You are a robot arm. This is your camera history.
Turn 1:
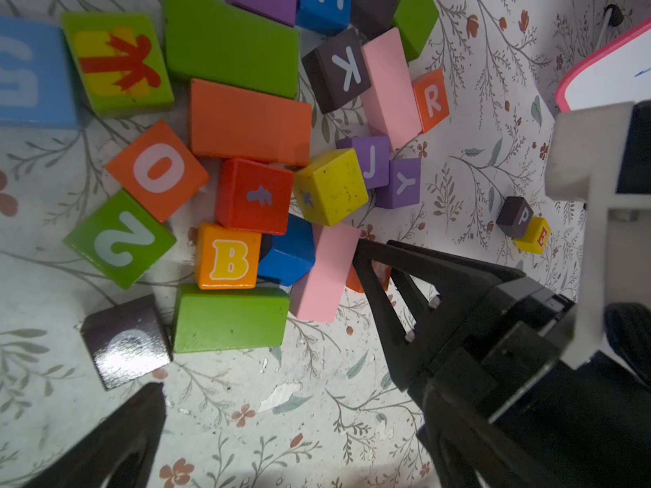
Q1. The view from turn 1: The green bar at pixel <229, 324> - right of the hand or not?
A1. No.

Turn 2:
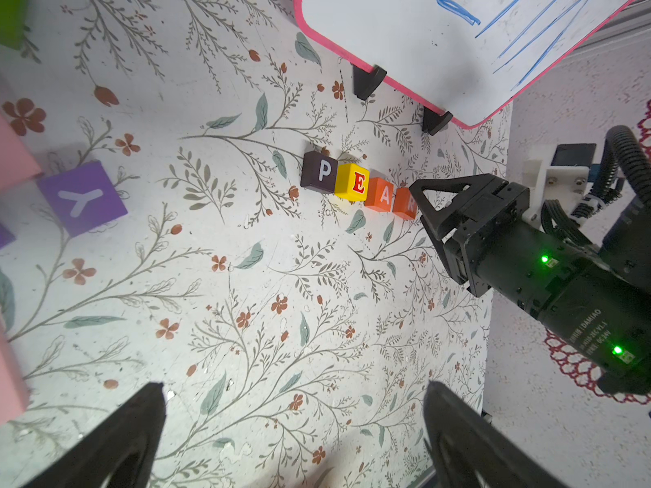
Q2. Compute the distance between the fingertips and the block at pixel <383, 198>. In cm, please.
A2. I estimate 24.6 centimetres.

